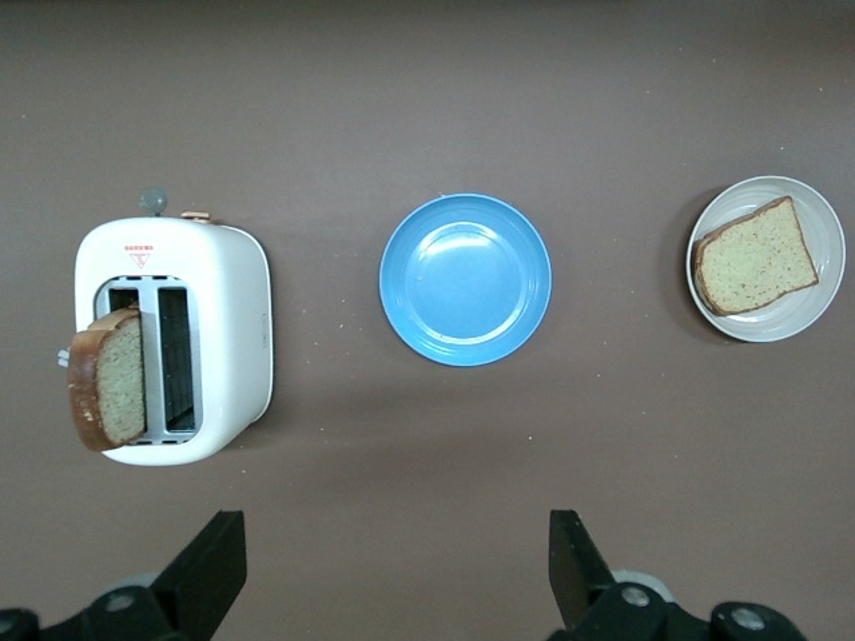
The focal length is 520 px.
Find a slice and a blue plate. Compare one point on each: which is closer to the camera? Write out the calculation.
Slice: at (104, 353), depth ≈ 39.3 cm
Blue plate: at (464, 266), depth ≈ 61.0 cm
Compare the depths: 39.3 < 61.0
Answer: slice
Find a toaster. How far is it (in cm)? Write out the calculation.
Location: (194, 273)
Opposite edges: (169, 217), (178, 463)
Span in the image = √((178 - 169)² + (463 - 217)²) = 246 px
True span ≈ 21.7 cm
Depth = focal length · true span / span in the image = 520 · 21.7 / 246 = 45.9 cm
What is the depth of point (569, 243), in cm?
62.2
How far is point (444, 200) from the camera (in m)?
0.58
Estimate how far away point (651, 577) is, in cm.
67.3
